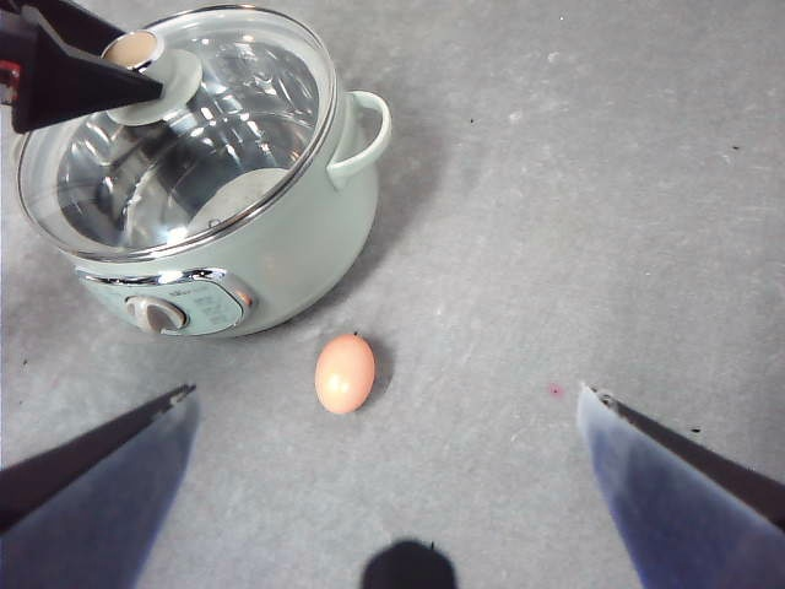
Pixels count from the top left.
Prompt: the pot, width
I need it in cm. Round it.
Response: roughly 23 cm

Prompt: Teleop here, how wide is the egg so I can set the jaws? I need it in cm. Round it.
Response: Somewhere near 4 cm.

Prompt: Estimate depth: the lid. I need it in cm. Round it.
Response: Depth: 48 cm.

